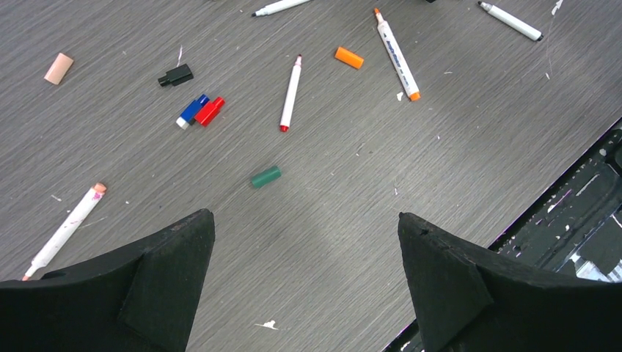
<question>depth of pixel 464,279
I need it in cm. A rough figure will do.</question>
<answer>Roughly 9 cm from the viewpoint.</answer>
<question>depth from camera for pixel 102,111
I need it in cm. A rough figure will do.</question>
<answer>The camera is 32 cm from pixel 102,111.</answer>
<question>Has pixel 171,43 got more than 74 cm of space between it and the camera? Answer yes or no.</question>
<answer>No.</answer>
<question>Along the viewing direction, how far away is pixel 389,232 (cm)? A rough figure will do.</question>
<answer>34 cm or so.</answer>
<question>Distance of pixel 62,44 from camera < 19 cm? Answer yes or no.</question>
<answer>No.</answer>
